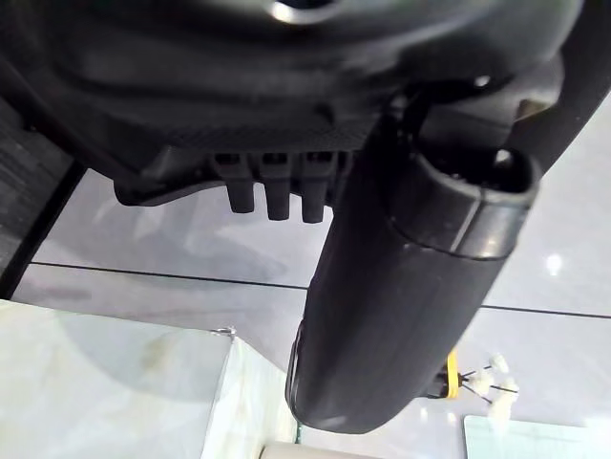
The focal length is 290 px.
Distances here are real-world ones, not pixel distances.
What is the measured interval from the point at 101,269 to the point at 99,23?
0.74 metres

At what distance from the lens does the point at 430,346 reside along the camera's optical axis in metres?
0.05

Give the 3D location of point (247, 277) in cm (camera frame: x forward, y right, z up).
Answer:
(64.6, -15.8, -8.0)

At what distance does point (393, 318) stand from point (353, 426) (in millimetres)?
38

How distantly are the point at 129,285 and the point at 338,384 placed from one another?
693 mm

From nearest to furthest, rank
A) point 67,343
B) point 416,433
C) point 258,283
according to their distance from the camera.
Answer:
1. point 67,343
2. point 416,433
3. point 258,283

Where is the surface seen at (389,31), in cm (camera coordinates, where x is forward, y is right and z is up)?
(4.2, 1.0, 3.0)

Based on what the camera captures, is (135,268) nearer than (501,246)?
No

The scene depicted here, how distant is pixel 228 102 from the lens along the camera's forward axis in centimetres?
5.3

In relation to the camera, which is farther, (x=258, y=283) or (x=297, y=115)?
(x=258, y=283)

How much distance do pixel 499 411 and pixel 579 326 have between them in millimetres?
233

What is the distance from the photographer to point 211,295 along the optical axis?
2.028ft

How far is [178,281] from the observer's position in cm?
62.8

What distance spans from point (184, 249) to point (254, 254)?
16.2 cm

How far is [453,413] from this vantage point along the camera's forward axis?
0.52m

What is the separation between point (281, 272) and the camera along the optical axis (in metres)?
0.65

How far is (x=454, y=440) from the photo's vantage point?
0.50m

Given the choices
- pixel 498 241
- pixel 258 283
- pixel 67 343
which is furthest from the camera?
pixel 258 283

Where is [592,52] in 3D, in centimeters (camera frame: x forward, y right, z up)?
(13.7, 13.3, 9.2)

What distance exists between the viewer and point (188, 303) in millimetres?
609

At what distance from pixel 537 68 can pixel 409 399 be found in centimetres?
6.8

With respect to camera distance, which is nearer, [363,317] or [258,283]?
[363,317]

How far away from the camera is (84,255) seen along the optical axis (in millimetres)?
643
